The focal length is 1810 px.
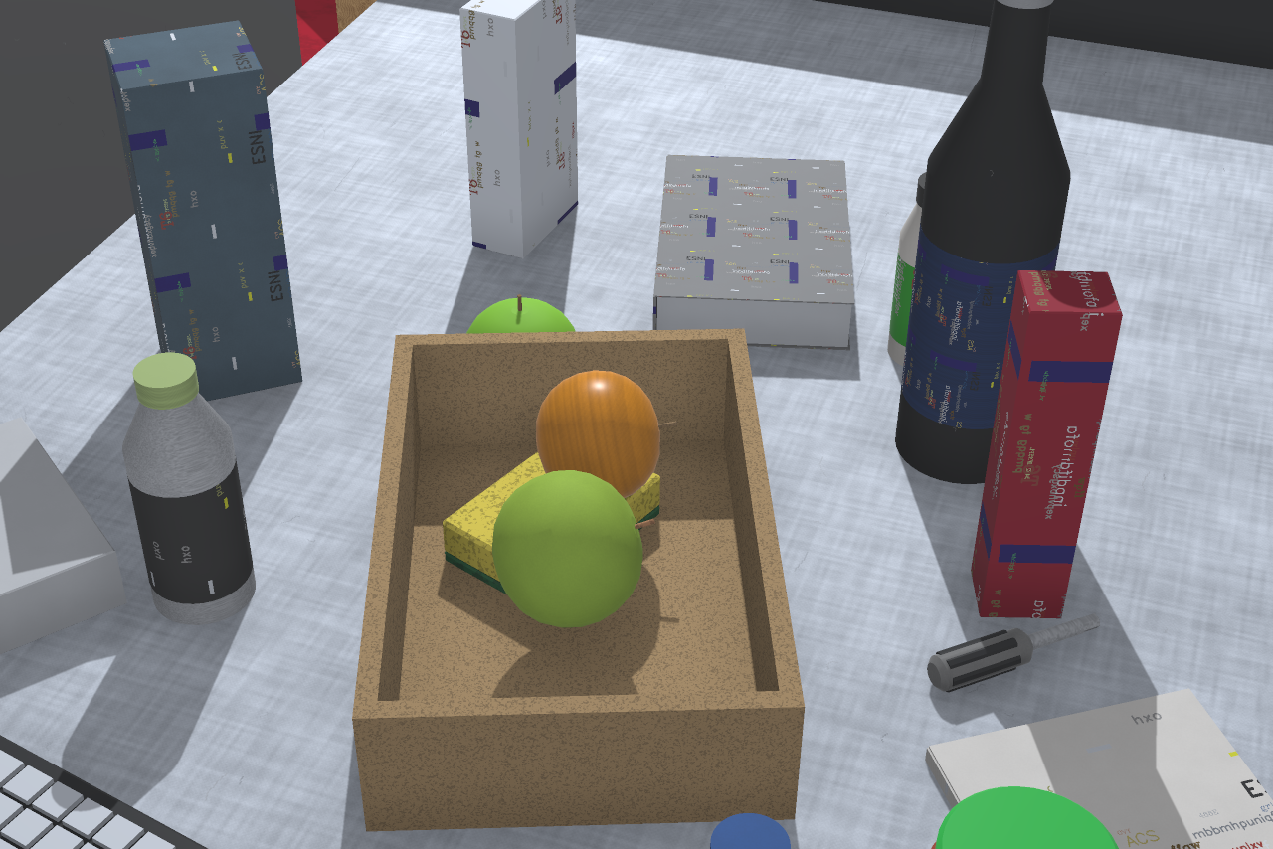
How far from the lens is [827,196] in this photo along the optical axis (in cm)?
124.5

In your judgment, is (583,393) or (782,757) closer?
(782,757)

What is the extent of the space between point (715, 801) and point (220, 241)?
1.468 ft

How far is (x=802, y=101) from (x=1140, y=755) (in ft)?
2.322

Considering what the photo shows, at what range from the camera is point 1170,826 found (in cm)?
83.6

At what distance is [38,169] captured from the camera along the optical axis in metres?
1.457

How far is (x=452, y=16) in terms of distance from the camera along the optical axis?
1558mm

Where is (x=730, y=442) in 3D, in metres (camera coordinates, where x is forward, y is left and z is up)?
(1.033, -0.054, -0.010)

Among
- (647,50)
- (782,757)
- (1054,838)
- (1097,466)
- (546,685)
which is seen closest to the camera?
(1054,838)

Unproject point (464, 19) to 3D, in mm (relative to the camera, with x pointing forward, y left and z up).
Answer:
(1154, 109, 258)

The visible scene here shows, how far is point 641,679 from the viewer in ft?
3.015

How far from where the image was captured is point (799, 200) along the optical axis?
4.068 feet

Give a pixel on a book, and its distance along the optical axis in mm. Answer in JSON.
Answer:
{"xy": [756, 251], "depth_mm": 1187}

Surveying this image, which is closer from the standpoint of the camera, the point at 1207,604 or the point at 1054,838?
the point at 1054,838

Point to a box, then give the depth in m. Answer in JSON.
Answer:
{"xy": [1043, 440], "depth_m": 0.889}

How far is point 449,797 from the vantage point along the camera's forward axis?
2.728 ft

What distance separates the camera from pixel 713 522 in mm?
1018

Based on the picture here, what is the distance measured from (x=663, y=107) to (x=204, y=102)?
504mm

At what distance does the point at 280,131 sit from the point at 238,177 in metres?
0.370
